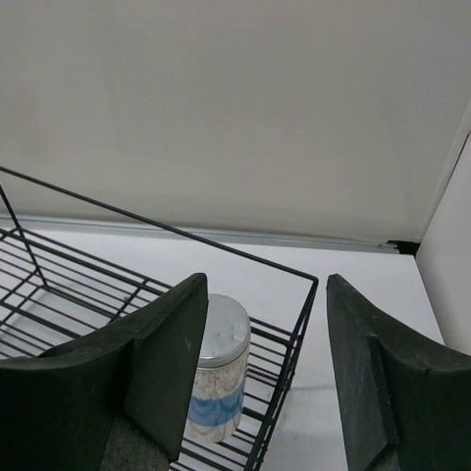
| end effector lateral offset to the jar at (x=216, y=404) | left: 45 mm |
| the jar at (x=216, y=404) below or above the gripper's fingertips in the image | below |
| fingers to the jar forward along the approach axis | 10 mm |
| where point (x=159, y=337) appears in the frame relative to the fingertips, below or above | below |
